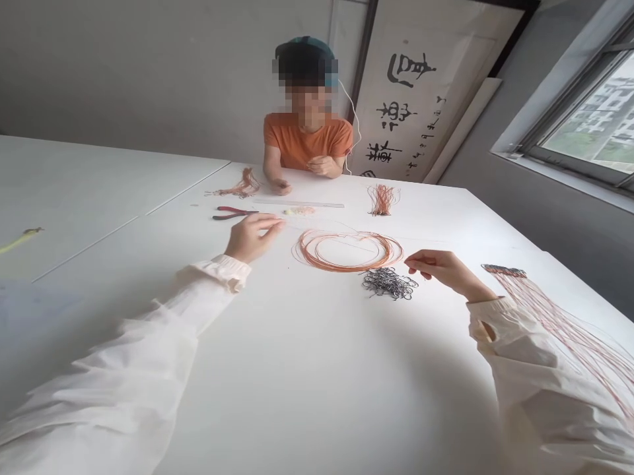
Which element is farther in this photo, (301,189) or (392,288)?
(301,189)

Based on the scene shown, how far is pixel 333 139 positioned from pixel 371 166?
1083 millimetres

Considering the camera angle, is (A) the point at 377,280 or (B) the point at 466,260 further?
(B) the point at 466,260

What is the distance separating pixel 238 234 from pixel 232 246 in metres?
0.029

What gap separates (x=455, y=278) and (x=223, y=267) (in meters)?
0.364

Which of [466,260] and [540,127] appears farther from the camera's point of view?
[540,127]

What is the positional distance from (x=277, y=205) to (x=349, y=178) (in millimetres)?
458

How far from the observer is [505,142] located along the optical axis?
3.508 ft

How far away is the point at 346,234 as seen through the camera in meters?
0.595

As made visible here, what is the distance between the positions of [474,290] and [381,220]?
1.422 ft

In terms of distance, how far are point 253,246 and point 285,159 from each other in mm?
795

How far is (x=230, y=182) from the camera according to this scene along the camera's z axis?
0.849m

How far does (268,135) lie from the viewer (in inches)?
35.26

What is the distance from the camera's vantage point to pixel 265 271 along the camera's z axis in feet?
1.606

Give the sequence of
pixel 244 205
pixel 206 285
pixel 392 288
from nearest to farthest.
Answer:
pixel 206 285
pixel 392 288
pixel 244 205

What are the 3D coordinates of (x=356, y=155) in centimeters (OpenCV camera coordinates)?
(33.1, -90.6, 170.0)

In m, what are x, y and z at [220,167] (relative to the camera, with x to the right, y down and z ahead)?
(-0.405, -0.394, 0.939)

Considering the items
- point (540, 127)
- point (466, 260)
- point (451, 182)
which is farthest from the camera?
point (451, 182)

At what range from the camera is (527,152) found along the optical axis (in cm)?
110.0

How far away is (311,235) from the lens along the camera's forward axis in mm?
582

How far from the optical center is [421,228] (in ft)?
2.182

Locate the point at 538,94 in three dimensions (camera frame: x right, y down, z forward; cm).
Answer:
(105.4, -90.6, 87.4)

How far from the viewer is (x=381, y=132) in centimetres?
152.4
